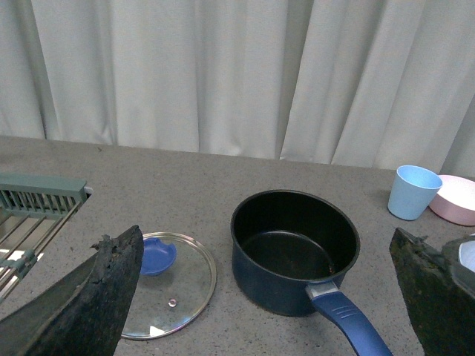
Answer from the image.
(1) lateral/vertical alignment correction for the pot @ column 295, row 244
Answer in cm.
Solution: right by 8.4 centimeters, then down by 25.5 centimeters
